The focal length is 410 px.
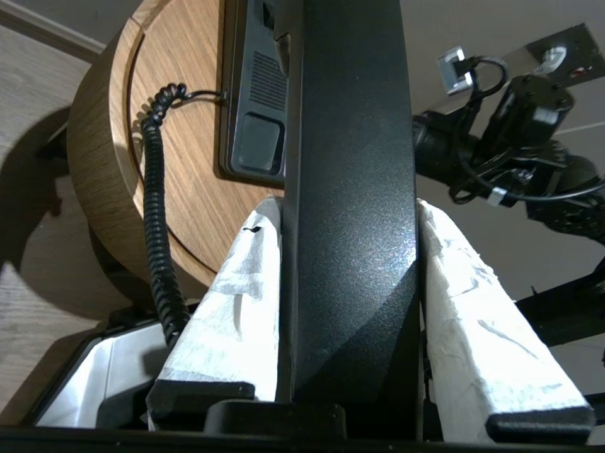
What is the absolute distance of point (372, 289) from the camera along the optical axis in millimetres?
98

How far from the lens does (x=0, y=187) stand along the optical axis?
30.76 inches

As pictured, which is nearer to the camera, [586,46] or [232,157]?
[232,157]

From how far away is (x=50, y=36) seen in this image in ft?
2.571

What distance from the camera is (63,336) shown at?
85.8 cm

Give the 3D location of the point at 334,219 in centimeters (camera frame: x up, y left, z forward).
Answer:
(0.2, -0.8, 10.3)

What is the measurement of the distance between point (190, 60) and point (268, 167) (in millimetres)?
137

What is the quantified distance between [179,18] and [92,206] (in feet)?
0.703

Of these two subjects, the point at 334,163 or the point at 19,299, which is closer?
the point at 334,163

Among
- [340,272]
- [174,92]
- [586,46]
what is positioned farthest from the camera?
[586,46]

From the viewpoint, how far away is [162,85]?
411mm

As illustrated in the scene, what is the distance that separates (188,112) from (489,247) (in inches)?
31.79

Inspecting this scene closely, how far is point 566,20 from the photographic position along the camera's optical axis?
648mm

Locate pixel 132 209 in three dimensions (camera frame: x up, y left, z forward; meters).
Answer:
(0.015, 0.155, 0.375)

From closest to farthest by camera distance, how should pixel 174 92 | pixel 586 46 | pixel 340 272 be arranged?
pixel 340 272
pixel 174 92
pixel 586 46

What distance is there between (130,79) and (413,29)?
1.761ft

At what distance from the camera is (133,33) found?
39.2cm

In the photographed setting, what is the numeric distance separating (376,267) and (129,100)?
358 millimetres

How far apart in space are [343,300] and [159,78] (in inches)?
15.09

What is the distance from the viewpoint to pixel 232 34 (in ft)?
1.429

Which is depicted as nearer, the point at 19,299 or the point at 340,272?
the point at 340,272

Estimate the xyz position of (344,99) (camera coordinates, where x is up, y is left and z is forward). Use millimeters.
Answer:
(35, -12, 112)

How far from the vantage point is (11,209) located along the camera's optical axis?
0.794 meters
